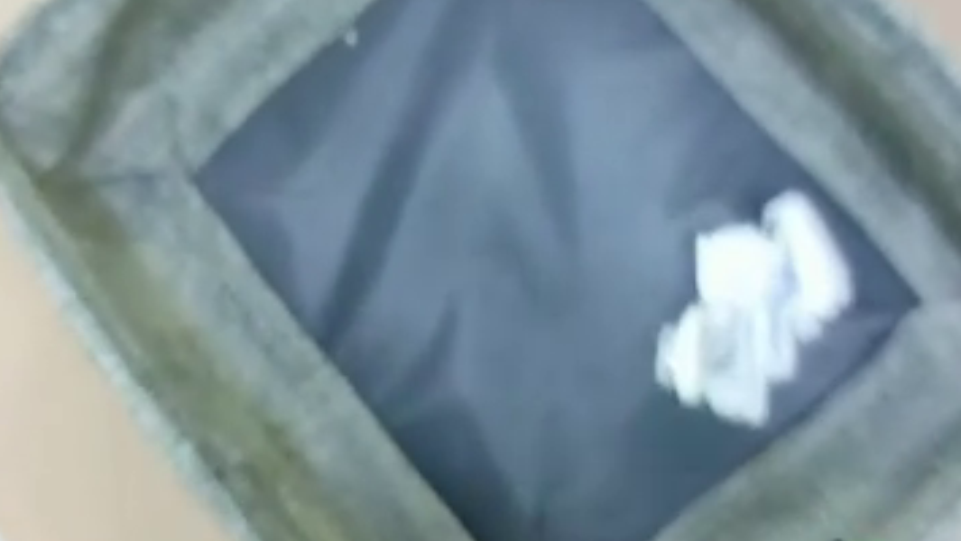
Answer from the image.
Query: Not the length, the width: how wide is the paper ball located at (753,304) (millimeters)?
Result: roughly 43 mm
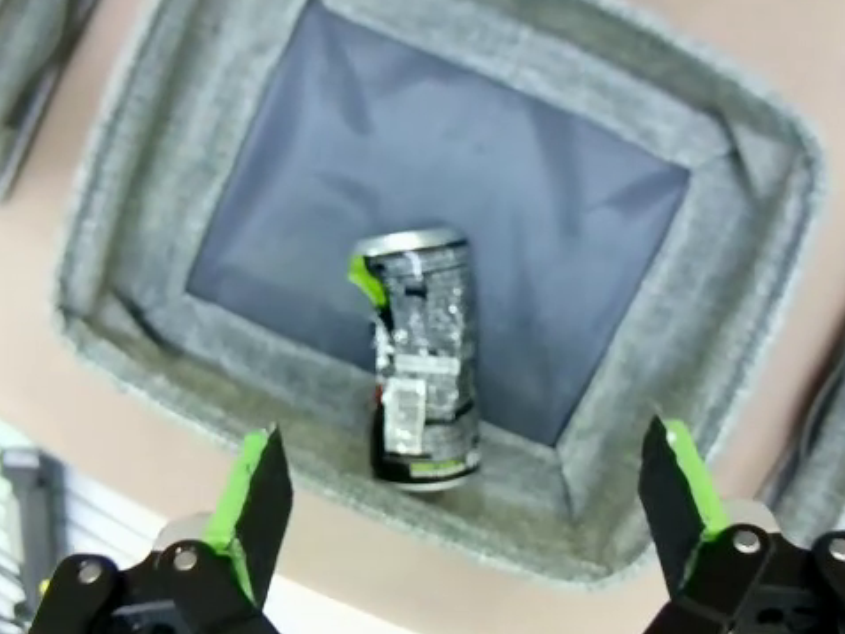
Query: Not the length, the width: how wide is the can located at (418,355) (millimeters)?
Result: roughly 43 mm
